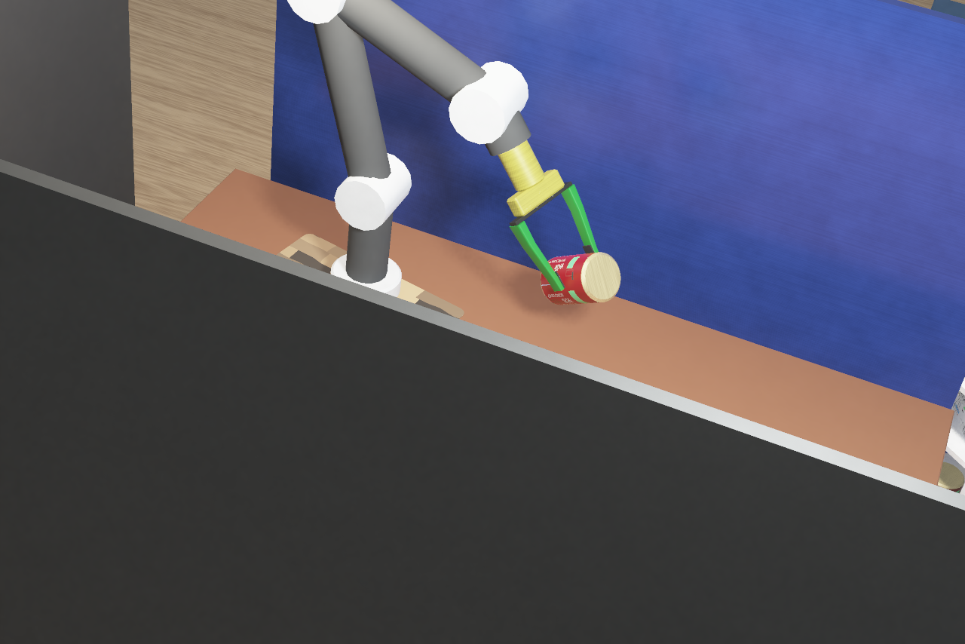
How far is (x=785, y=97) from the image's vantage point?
2.359 meters

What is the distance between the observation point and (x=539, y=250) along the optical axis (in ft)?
7.235

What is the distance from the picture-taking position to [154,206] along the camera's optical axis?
4.079 meters

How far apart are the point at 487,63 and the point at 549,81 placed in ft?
1.083

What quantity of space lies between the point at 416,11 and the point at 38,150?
66.2 cm

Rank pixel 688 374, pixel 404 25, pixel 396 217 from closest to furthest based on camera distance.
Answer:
1. pixel 404 25
2. pixel 688 374
3. pixel 396 217

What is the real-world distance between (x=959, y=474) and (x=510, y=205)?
1.598 metres

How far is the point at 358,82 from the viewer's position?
2.191 metres

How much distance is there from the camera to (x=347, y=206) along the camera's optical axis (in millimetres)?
2293

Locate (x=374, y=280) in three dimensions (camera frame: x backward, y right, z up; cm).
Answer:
(-239.0, -17.2, 6.7)

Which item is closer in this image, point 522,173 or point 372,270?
point 522,173

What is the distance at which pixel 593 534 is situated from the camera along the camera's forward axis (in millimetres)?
1569

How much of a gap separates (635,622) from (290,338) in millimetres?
480

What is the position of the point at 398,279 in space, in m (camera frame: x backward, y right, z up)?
(-2.410, -0.135, 0.068)

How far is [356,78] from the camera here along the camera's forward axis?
218.7 centimetres

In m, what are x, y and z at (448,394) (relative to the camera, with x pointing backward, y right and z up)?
(-1.535, -0.034, -0.074)

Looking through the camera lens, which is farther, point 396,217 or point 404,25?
point 396,217

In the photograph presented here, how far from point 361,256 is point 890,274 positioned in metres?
0.867

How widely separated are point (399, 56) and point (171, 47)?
9.150ft

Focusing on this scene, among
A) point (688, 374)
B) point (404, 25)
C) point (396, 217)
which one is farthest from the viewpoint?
point (396, 217)

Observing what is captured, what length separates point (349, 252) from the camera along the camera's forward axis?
7.782 feet

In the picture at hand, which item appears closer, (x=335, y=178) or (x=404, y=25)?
(x=404, y=25)

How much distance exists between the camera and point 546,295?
228.0 centimetres
